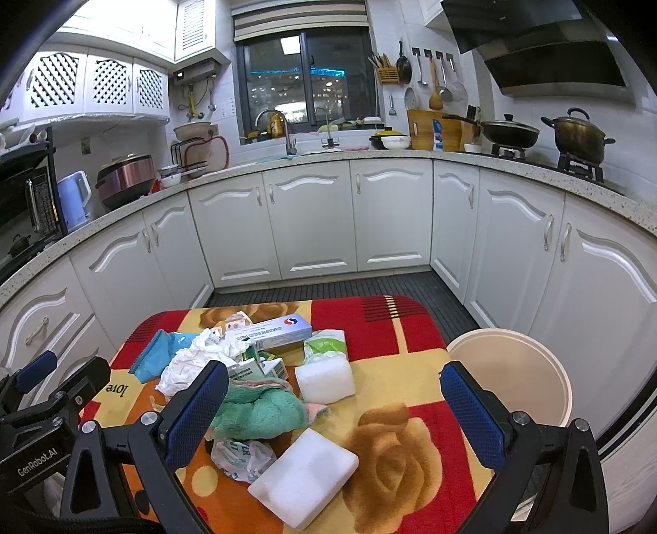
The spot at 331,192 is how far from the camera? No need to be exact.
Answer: 4 feet.
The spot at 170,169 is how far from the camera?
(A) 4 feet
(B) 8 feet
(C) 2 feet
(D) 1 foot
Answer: A
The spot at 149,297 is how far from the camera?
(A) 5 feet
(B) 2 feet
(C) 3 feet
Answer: C
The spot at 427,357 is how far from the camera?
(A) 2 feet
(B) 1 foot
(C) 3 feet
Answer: B
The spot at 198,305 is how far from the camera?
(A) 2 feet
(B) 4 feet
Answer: B
